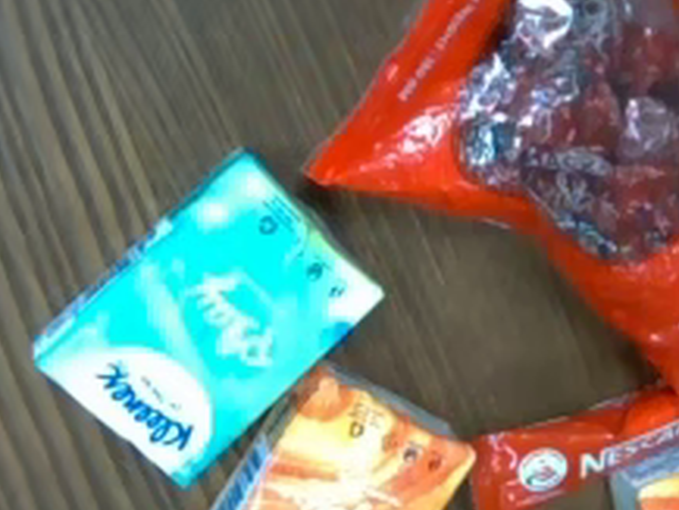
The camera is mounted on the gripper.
lens-to-spot at (320,411) distance ... 27.2 centimeters
lens-to-spot at (326,158) distance ... 25.9 centimeters
lens-to-spot at (45,245) distance ... 27.4 centimeters
lens-to-spot at (1,342) distance ... 27.7 centimeters
